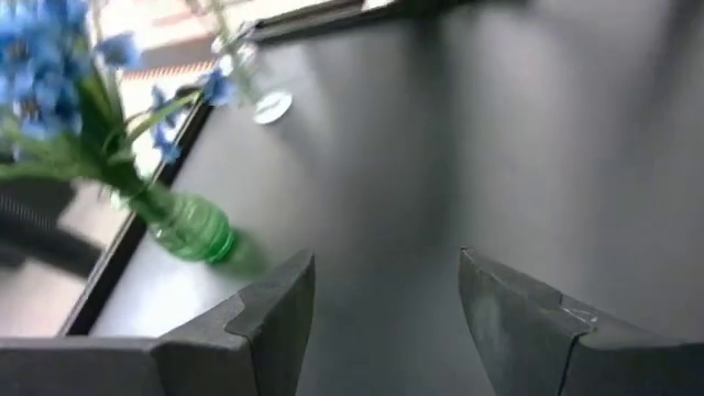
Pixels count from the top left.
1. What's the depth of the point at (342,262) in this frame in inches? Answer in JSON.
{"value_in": 14.5}
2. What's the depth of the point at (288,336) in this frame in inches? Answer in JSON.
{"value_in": 3.0}
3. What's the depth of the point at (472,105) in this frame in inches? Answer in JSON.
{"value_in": 16.5}
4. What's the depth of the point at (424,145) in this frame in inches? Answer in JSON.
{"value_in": 16.3}
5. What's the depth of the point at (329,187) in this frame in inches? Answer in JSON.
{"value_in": 17.0}
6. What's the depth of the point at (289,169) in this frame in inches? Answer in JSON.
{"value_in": 18.7}
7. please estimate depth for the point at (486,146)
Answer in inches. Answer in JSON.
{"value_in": 15.0}
